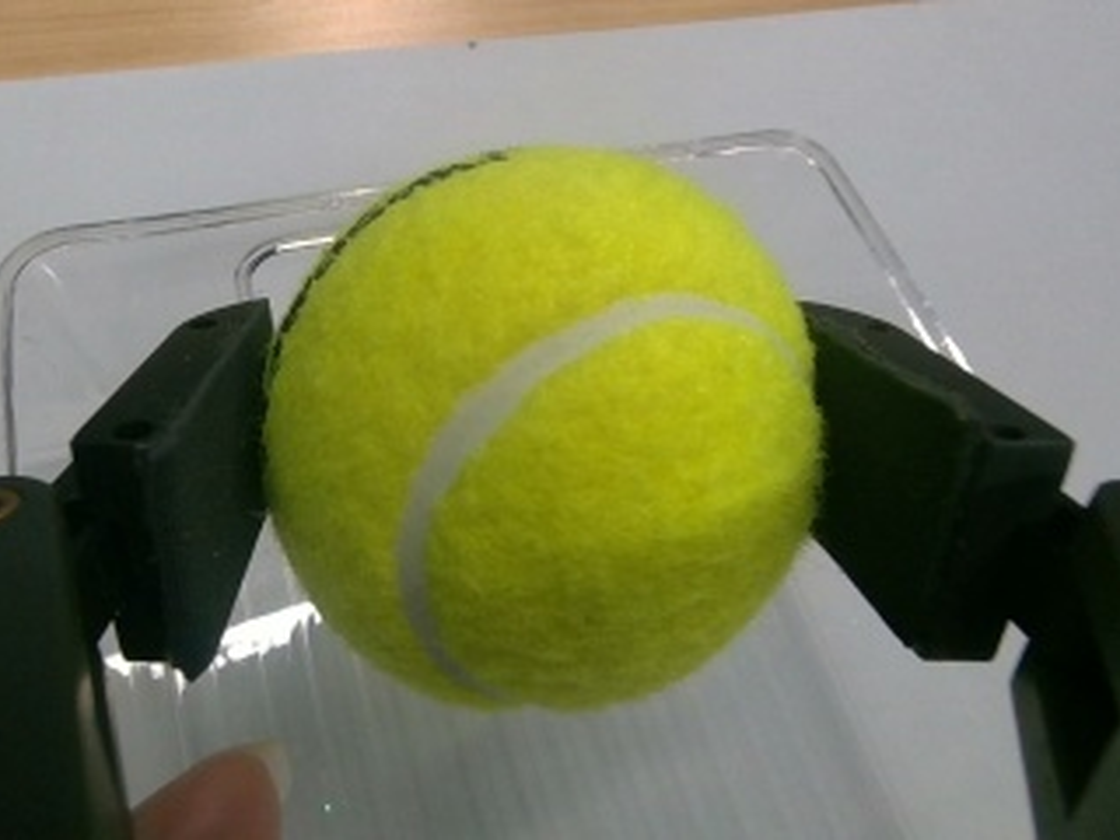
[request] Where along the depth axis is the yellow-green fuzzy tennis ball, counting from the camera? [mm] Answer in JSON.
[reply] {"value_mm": 74}
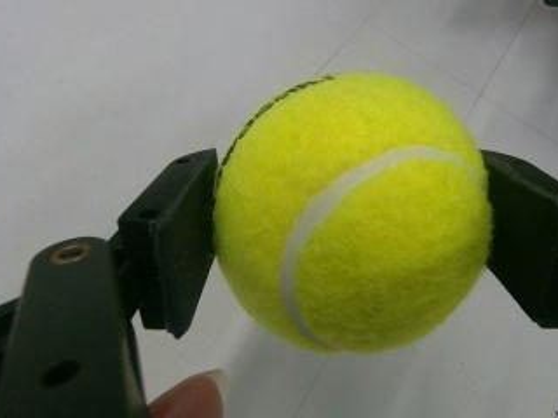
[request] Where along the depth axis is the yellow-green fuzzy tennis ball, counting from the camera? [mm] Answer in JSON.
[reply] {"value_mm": 74}
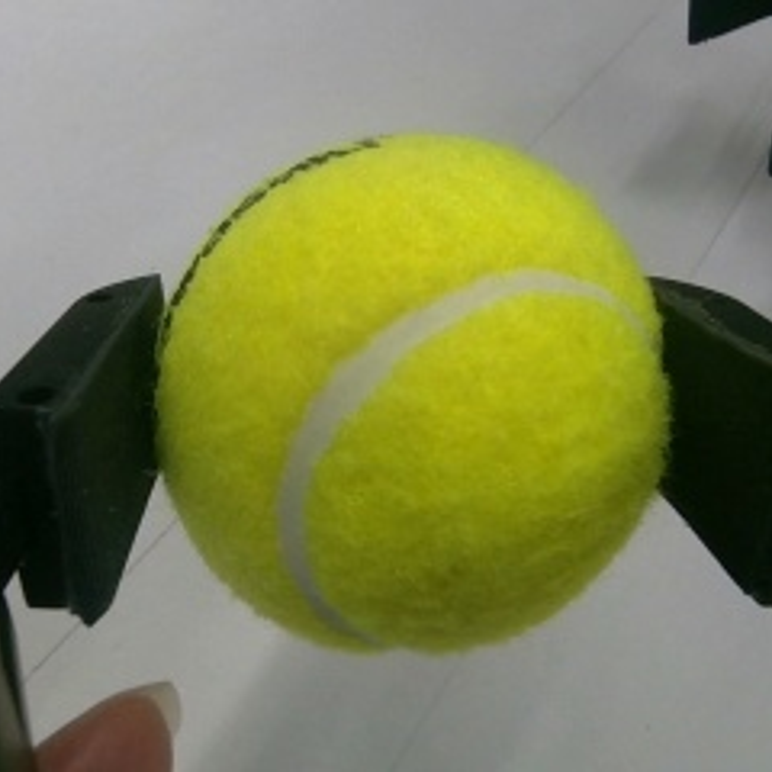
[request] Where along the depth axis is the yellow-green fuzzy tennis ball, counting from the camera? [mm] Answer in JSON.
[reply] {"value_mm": 74}
